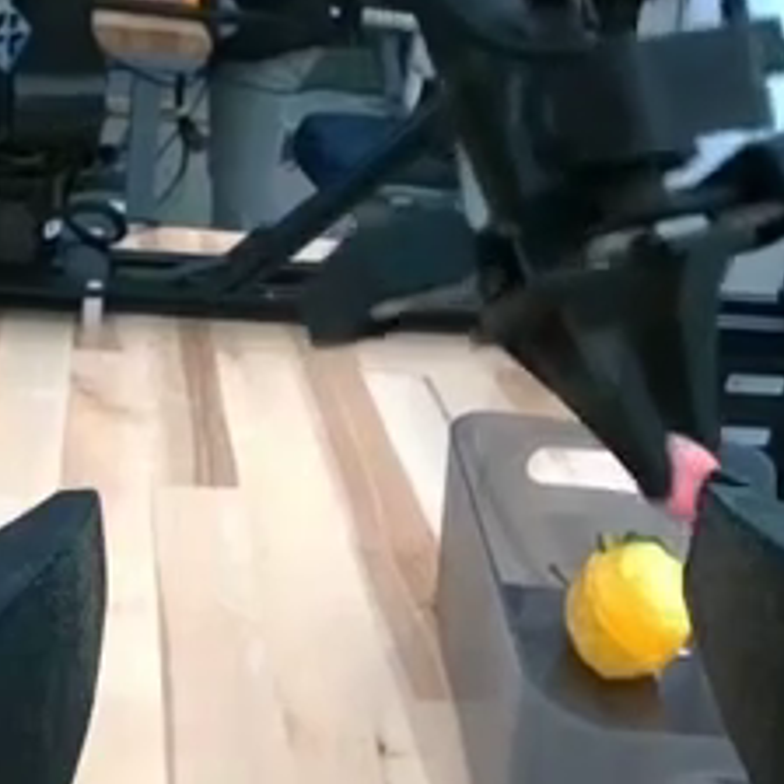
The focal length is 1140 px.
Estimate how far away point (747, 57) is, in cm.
31.1
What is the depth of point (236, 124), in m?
2.459
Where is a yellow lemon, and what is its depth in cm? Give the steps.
Location: (628, 621)
Edge pixels: (626, 537), (626, 677)
Apparent size = 677 - 537 = 140 px
Actual size ≈ 5.6 cm
Depth = focal length × actual size / apparent size = 1140 × 5.6 / 140 = 45.6 cm
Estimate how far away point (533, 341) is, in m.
0.367
